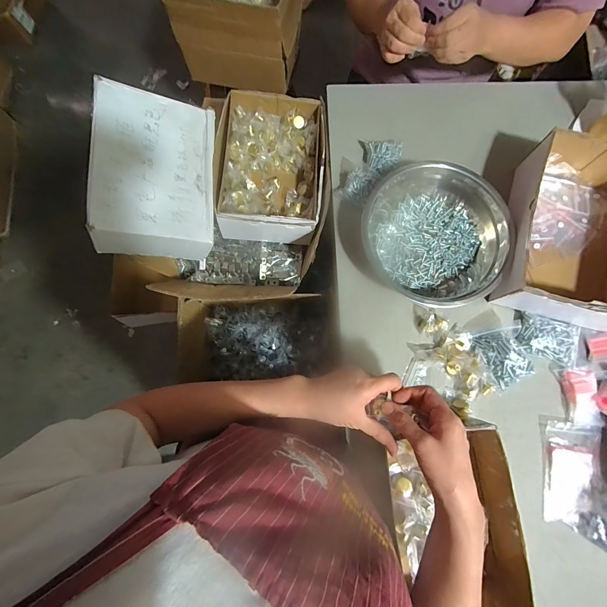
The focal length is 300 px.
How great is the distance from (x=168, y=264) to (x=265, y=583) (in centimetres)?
61.7

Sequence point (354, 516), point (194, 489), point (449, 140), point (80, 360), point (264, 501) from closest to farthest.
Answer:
point (194, 489) < point (264, 501) < point (354, 516) < point (449, 140) < point (80, 360)

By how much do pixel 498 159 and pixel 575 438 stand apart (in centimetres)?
52.4

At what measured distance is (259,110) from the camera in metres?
0.630

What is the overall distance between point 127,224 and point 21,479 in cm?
38.7

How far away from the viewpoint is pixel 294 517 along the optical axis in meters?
0.258

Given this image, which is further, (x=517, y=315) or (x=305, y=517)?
(x=517, y=315)

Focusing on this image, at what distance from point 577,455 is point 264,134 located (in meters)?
0.824

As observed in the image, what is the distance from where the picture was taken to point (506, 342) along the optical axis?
1.650 ft

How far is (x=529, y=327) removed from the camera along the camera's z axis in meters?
0.514

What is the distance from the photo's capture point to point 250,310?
2.528 feet

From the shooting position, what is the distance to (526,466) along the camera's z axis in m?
0.501

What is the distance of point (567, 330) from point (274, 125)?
0.695 metres

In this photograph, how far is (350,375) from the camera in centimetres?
38.9

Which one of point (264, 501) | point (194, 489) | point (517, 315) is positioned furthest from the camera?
point (517, 315)

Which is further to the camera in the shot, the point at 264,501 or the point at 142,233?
the point at 142,233

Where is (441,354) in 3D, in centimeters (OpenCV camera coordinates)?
(23.7, 8.7, 51.3)

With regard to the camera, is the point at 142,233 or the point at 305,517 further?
the point at 142,233

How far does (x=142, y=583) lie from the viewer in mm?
173

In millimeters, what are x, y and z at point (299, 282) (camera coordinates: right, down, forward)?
(-9, -47, 679)

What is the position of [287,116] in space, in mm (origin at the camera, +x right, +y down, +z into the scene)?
(-35, -400, 640)

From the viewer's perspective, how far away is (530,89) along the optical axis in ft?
2.035

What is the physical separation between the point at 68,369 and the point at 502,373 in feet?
5.094
